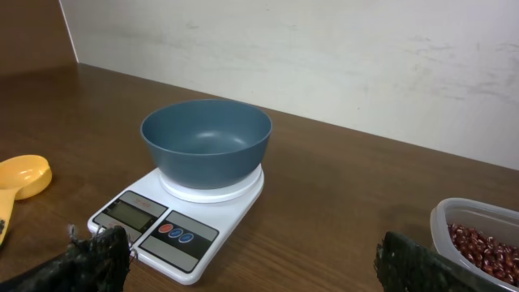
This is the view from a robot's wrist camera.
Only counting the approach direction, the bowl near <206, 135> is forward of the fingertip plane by 32.0cm.
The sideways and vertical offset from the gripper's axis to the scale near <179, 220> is 9.1cm left and 13.4cm down.
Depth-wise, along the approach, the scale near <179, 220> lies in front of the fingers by 16.9cm.
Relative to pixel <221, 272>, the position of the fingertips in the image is higher.
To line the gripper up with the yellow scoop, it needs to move 32.2cm left.
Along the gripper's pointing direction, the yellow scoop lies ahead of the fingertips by 23.8cm.
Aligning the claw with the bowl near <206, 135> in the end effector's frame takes 8.4cm left and 8.9cm down.
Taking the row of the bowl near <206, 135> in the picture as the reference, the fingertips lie below it.
